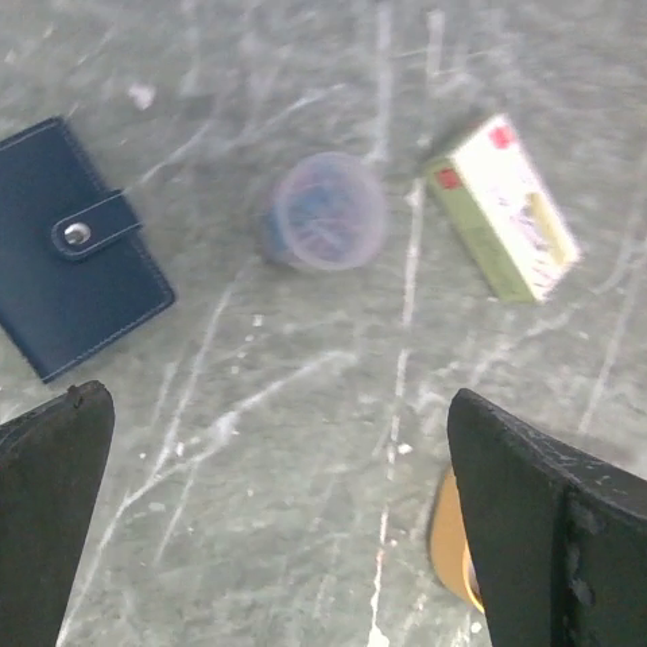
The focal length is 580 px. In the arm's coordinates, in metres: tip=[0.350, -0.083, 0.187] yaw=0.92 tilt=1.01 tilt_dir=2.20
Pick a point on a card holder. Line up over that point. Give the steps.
Card holder: at (28, 219)
Where the gripper would land: (153, 376)
Error right in the image ≈ -0.063 m
Error up in the image ≈ 0.073 m
Image right, in the arm's axes = (cos(yaw), sin(yaw)) = (cos(0.92), sin(0.92)) = (0.606, 0.796)
Image up, in the arm's axes = (-sin(yaw), cos(yaw)) = (-0.796, 0.606)
Move = error right × image right + error up × image up = -0.063 × (0.606, 0.796) + 0.073 × (-0.796, 0.606) = (-0.096, -0.006) m
New position = tip + move = (0.350, -0.083) + (-0.096, -0.006) = (0.254, -0.089) m
Length of the move = √((-0.096)² + (-0.006)²) = 0.096 m
Lined up before the move (within 0.02 m)? 0.096 ≥ 0.02, so no
